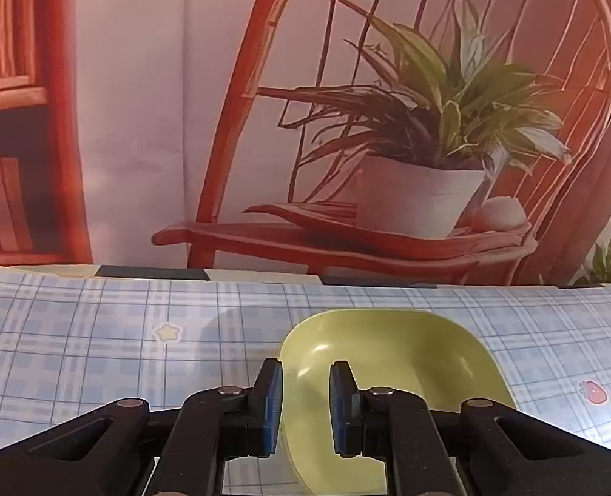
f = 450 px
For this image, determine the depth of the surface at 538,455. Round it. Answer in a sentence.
Its depth is about 7 centimetres.
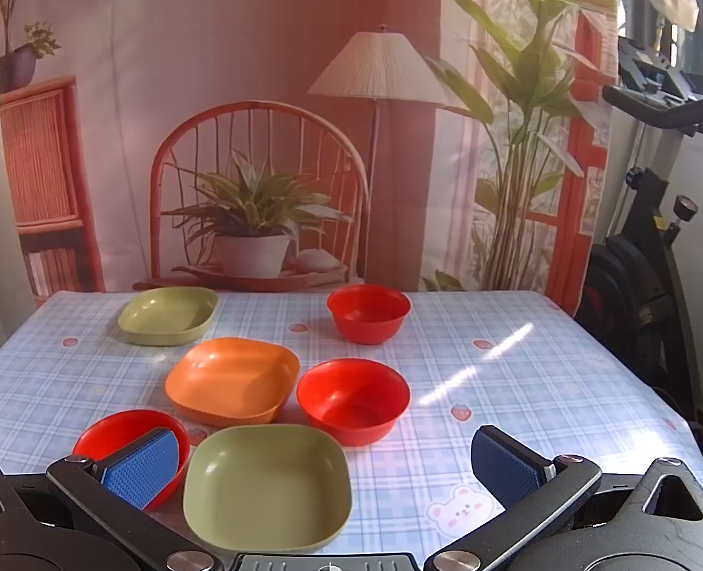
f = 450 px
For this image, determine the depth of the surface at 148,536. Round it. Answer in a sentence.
Its depth is about 6 centimetres.
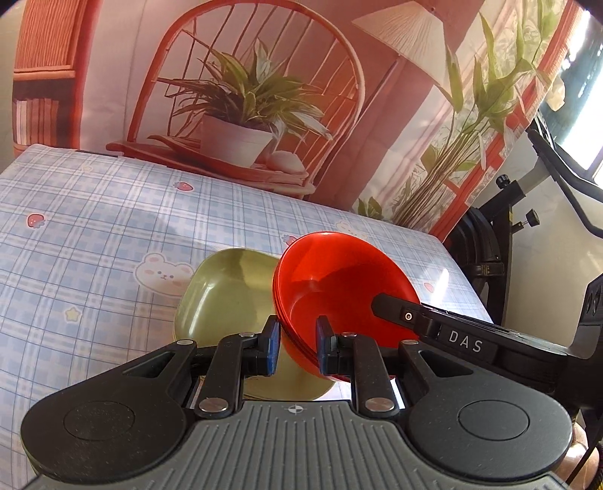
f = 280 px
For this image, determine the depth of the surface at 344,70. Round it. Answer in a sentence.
Its depth is about 43 centimetres.
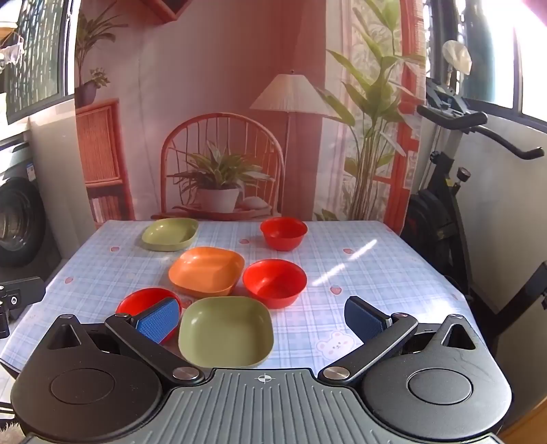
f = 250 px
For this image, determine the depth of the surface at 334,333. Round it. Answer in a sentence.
Its depth is about 41 centimetres.
